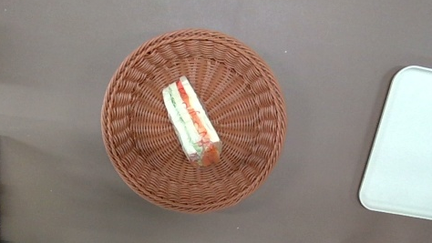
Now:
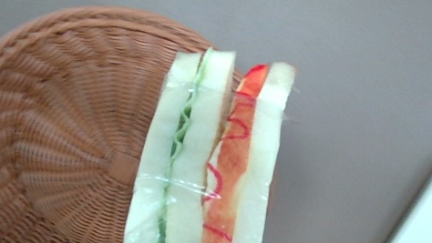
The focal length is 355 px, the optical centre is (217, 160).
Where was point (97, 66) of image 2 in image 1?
[169, 68]
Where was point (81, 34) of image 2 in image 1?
[160, 50]
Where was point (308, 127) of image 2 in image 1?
[300, 73]
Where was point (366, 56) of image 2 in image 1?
[324, 21]
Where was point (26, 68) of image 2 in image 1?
[133, 77]
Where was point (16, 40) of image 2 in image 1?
[130, 61]
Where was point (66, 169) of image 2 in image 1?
[163, 133]
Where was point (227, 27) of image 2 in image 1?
[236, 26]
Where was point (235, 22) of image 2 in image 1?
[240, 22]
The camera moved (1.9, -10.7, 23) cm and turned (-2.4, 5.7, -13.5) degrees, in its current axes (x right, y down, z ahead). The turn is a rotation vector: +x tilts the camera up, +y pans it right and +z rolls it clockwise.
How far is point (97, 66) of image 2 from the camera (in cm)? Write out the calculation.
Same point in image 1: (169, 68)
Lens distortion: small
Without the rotation = (169, 68) rotated by (2.4, -5.7, 13.5) degrees = (157, 37)
Shift in x = 157 − 97 = 60 px
Pixels from centre = 157 − 217 = -60 px
Depth = (focal length × move right − pixels from centre × move ahead) / shift = (355 × 1.9 − (-60) × 23) / 60 = (674.5 − (-1380)) / 60 = 2054.5 / 60 = 34.2 cm
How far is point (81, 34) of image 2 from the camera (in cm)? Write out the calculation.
Same point in image 1: (160, 50)
Lens distortion: small
Without the rotation = (160, 50) rotated by (2.4, -5.7, 13.5) degrees = (152, 17)
Shift in x = 152 − 81 = 71 px
Pixels from centre = 152 − 217 = -65 px
Depth = (focal length × move right − pixels from centre × move ahead) / shift = (355 × 1.9 − (-65) × 23) / 71 = (674.5 − (-1495)) / 71 = 2169.5 / 71 = 30.6 cm
